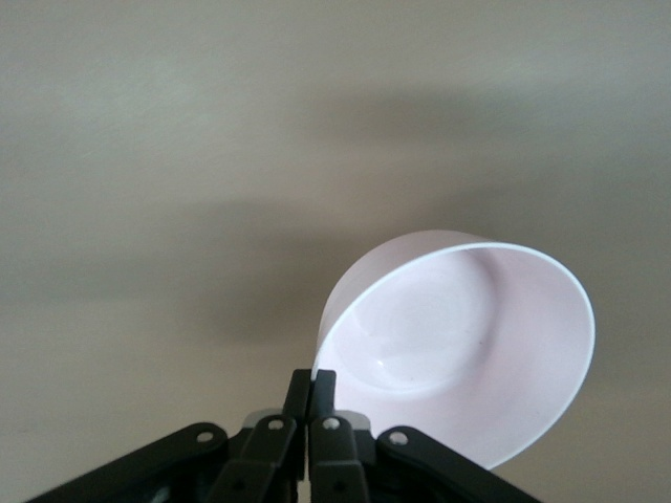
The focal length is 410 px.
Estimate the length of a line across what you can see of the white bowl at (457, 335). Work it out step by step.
Real size ≈ 11.2 cm
Opposite edges: (326, 305), (583, 379)
Size in the image = √((583 − 326)² + (379 − 305)²) = 267 px
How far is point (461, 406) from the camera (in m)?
0.200
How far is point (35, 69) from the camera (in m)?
0.254
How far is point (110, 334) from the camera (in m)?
0.314
